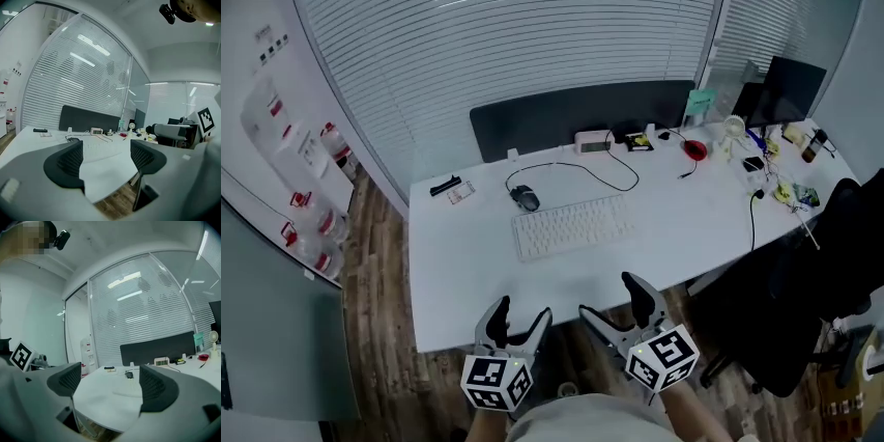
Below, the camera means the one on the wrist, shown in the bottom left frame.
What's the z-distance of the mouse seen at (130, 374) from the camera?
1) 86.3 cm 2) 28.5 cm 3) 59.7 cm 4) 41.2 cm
4
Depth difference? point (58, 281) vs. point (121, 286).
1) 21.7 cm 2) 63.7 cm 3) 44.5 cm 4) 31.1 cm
2
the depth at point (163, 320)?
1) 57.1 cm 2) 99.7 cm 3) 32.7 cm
1
